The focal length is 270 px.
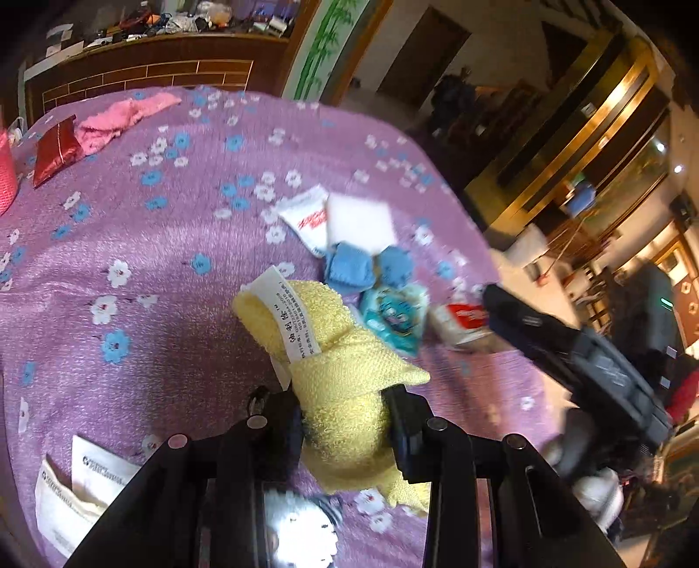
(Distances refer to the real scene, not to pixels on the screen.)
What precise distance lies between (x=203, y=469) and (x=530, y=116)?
7.680 ft

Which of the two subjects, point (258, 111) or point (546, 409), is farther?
point (258, 111)

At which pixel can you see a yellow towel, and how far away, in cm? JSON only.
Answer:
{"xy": [331, 349], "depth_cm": 10.3}

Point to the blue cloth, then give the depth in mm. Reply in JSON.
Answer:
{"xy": [349, 266], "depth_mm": 205}

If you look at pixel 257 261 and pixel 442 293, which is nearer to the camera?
pixel 257 261

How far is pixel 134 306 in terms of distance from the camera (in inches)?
5.62

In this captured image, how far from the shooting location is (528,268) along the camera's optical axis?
7.238 feet

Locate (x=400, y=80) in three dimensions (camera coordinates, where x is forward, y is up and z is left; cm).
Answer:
(319.3, 359.9, -89.6)

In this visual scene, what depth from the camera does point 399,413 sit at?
0.085 metres

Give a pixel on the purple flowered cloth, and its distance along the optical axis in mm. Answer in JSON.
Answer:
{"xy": [174, 245], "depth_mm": 188}

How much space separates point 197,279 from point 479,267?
337 mm

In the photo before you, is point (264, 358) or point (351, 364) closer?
point (351, 364)

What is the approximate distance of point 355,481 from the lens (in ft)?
0.297

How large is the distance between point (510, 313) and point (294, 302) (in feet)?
0.382

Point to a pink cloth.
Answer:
(122, 119)

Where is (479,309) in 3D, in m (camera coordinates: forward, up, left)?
(0.262, -0.008, -0.144)

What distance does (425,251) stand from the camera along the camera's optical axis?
0.977 ft

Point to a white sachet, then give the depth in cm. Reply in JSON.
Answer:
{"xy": [306, 218], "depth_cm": 25.5}

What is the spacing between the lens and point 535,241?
1.856 m

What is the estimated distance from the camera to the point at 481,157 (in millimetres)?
2092

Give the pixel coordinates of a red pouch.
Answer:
(57, 148)

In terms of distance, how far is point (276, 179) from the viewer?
0.278 m

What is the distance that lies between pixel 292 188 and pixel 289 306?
0.714 ft
